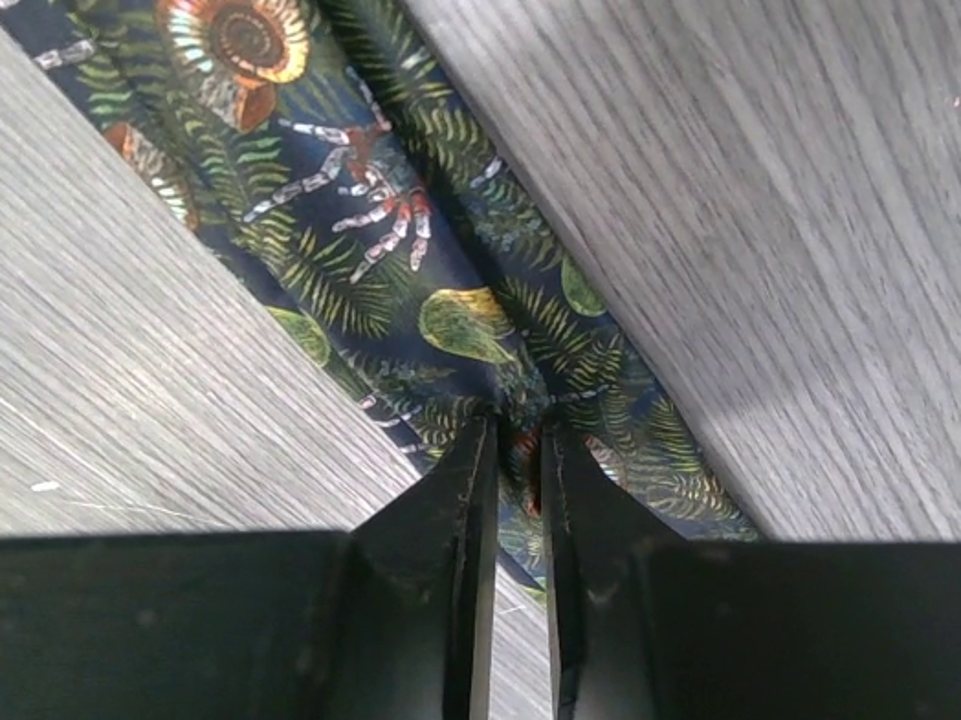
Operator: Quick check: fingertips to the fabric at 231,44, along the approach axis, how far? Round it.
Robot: Looks like 0.02 m.
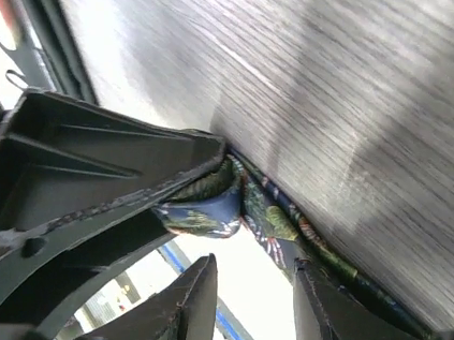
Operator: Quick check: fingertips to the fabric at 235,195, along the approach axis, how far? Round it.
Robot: Looks like 0.04 m.
